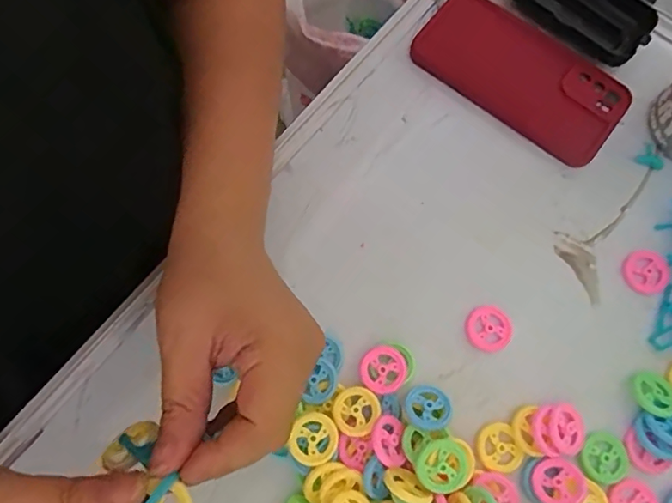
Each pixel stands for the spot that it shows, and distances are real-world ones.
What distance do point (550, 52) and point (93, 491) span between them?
0.411 m

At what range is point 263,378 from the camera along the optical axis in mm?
222

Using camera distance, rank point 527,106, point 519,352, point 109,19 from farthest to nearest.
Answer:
point 109,19, point 527,106, point 519,352

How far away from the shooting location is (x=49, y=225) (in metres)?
0.492

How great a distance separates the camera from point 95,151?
0.507m

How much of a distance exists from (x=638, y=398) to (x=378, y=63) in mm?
300

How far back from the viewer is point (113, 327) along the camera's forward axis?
13.75 inches

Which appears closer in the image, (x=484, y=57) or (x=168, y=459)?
(x=168, y=459)

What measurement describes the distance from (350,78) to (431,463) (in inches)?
11.11

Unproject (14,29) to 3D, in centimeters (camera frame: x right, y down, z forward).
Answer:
(-28.6, -19.7, 46.4)

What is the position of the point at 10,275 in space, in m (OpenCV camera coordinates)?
(-0.292, 0.021, 0.470)

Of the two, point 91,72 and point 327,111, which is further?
point 91,72

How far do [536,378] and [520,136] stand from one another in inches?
7.04

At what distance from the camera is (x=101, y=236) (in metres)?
0.510

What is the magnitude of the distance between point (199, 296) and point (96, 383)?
0.155 metres

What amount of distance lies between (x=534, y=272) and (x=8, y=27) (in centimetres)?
48.8

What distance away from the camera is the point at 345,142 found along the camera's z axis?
395mm

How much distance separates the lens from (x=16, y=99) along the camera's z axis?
0.477 meters

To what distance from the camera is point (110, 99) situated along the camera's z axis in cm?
50.2

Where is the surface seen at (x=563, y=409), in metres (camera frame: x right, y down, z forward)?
(0.143, 0.100, 0.330)

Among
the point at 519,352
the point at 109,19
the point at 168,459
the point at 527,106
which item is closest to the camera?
the point at 168,459

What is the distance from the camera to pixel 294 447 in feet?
1.023

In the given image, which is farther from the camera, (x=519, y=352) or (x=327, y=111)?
(x=327, y=111)
